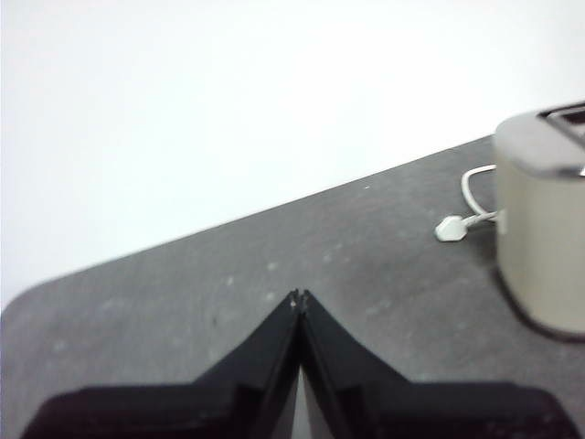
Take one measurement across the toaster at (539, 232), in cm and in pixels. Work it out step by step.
Actual size ≈ 19.9 cm
Opposite edges: (539, 111), (539, 326)
Apparent size = 326 − 111 = 215 px
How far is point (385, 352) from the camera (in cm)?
42.0
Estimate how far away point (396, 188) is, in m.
0.731
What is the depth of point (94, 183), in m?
0.681
